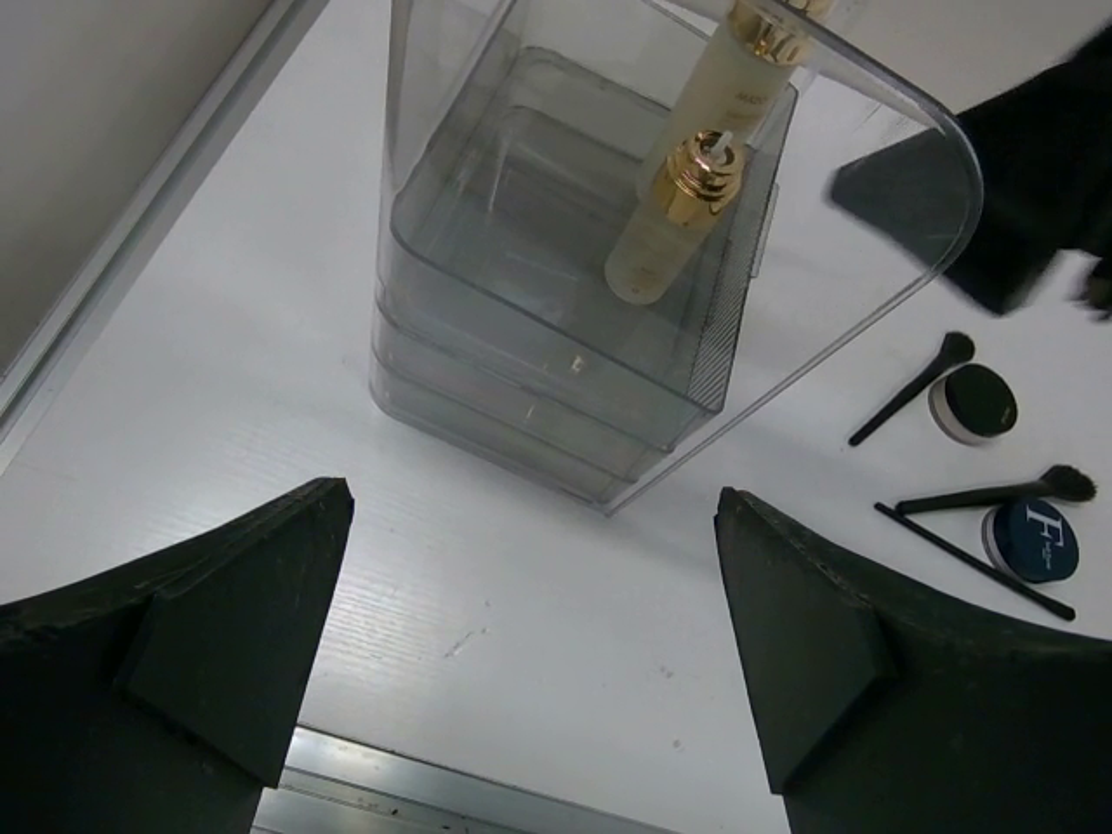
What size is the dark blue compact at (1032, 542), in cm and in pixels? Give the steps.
Real size ≈ 6.3 cm
Endpoints: (1017, 499), (1046, 582)
Size in pixels = √((1046 - 1017)² + (582 - 499)²) = 88 px
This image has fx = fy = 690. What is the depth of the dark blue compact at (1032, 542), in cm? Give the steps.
Distance = focal length × real size / size in pixels = 690 × 6.3 / 88 = 49.4 cm
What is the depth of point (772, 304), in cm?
55.6
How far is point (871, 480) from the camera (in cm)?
51.5
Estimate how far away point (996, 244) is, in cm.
20.3
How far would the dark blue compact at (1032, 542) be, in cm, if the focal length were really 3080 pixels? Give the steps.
Distance = focal length × real size / size in pixels = 3080 × 6.3 / 88 = 220.5 cm
